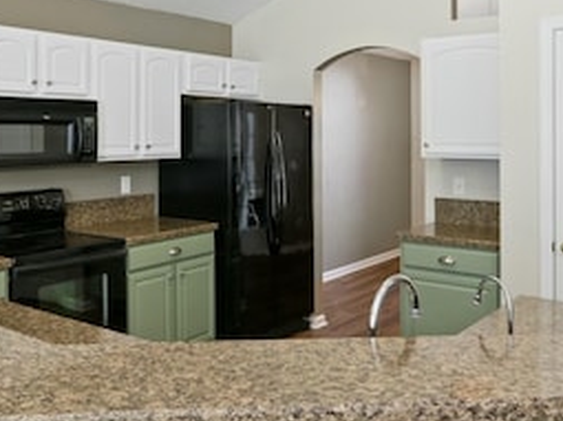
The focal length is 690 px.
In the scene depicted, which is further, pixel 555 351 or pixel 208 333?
pixel 208 333

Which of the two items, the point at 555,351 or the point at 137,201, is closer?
the point at 555,351

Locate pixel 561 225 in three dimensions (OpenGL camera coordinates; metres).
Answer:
(1.32, -0.06, -3.41)

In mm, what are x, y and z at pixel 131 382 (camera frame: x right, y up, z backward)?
(-209, -233, -969)

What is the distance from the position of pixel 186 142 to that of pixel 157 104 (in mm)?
426

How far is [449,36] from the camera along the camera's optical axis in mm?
4220

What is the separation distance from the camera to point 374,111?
745cm

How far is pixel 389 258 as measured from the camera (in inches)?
311

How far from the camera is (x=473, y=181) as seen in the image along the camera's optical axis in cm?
439

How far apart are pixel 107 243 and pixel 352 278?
3695mm

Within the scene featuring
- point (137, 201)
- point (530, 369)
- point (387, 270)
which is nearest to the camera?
point (530, 369)

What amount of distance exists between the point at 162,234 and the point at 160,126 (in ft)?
2.32

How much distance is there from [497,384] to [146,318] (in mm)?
3164

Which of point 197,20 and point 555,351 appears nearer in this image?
point 555,351

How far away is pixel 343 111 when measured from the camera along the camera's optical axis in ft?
22.6

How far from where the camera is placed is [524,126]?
344 centimetres

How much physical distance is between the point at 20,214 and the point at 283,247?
5.83ft

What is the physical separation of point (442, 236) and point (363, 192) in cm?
343

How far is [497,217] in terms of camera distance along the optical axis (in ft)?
14.2

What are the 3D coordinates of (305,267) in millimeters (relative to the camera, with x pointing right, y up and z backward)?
(160, -392, -5031)

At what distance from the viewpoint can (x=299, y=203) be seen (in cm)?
486

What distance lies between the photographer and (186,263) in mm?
4203

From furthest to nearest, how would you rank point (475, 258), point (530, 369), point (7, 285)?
point (475, 258) → point (7, 285) → point (530, 369)
